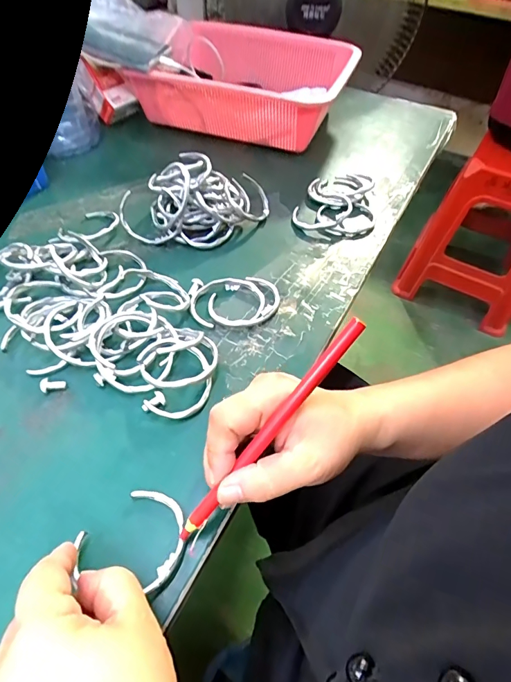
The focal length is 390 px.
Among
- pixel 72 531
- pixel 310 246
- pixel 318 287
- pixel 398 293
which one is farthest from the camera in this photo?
pixel 398 293

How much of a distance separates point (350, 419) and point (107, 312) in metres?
0.225

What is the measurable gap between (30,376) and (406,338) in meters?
1.190

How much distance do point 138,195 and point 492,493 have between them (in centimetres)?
44.6

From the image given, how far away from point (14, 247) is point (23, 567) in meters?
0.276

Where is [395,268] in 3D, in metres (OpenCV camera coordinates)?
(0.530, -0.273, 1.492)

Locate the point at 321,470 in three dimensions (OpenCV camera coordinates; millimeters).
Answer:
(38, 75, 228)

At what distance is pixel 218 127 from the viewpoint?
20.82 inches

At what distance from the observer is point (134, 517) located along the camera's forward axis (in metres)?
0.256

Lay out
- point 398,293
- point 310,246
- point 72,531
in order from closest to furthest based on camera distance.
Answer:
1. point 72,531
2. point 310,246
3. point 398,293

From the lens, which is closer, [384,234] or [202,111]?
[384,234]

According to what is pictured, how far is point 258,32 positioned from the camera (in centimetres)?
57.9

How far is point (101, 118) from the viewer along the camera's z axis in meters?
0.552

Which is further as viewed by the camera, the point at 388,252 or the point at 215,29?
the point at 388,252

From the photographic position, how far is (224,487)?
8.69 inches

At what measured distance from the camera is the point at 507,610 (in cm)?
13.0

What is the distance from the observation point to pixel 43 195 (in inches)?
18.41

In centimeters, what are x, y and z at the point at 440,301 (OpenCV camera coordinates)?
(65.9, -14.2, 141.1)

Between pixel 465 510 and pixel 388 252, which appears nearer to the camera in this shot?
pixel 465 510

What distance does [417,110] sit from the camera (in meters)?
0.618

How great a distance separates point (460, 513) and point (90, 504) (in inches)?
8.70

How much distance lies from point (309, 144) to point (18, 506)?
0.497m

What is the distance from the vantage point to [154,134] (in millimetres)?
569
